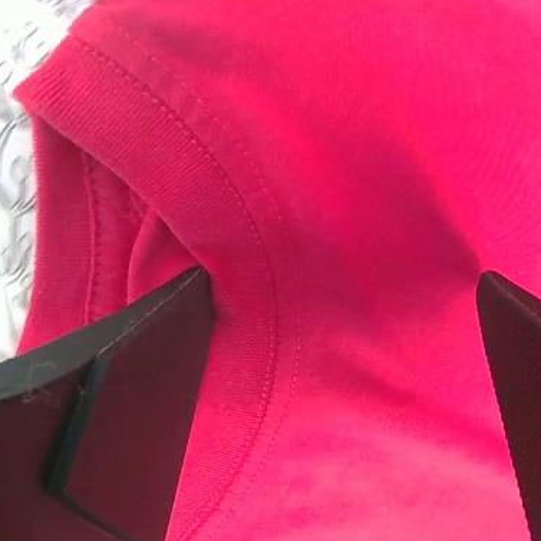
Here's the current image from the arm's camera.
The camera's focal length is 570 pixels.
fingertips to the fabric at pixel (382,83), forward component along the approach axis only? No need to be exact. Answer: 3 cm
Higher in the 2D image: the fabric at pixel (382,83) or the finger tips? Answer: the fabric at pixel (382,83)
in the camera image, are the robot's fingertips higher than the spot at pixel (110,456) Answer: yes
